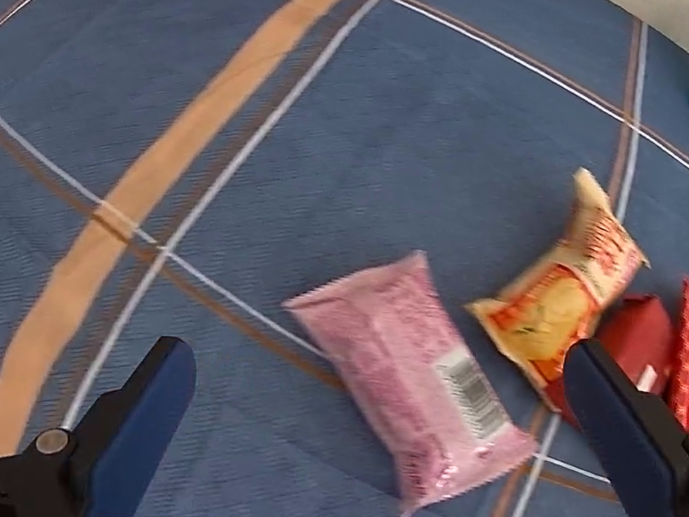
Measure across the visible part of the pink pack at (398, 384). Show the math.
Actual span ≈ 4.9 cm
Edge pixels: (359, 407), (467, 347)
Apparent span = √((467 - 359)² + (407 - 347)²) = 124 px
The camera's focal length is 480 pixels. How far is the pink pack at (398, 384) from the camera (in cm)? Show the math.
Distance = focal length × actual span / apparent span = 480 × 4.9 / 124 = 19.0 cm
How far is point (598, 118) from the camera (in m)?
0.291
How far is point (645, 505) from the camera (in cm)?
6.2
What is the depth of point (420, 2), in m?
0.311
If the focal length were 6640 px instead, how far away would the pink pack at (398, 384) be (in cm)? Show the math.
Distance = focal length × actual span / apparent span = 6640 × 4.9 / 124 = 262.4 cm
